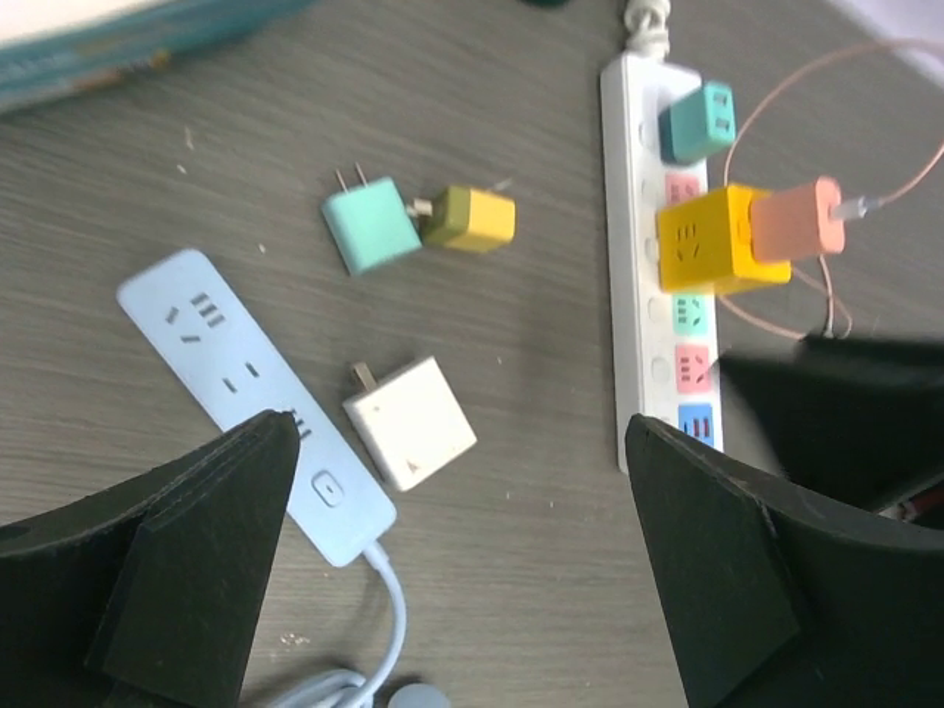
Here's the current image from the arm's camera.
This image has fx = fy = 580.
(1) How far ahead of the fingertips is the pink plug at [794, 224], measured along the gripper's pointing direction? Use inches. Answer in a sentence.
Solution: The forward distance from the fingertips along the tool axis to the pink plug at [794, 224] is 7.5 in.
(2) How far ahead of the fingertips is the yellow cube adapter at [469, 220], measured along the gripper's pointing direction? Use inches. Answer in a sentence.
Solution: The forward distance from the fingertips along the tool axis to the yellow cube adapter at [469, 220] is 7.3 in.
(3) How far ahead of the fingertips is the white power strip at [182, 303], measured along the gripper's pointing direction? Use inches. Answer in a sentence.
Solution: The forward distance from the fingertips along the tool axis to the white power strip at [182, 303] is 4.4 in.
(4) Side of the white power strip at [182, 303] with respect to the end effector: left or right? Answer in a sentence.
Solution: From the hand's current position, the white power strip at [182, 303] is to the left.
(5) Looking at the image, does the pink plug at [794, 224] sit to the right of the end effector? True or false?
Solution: true
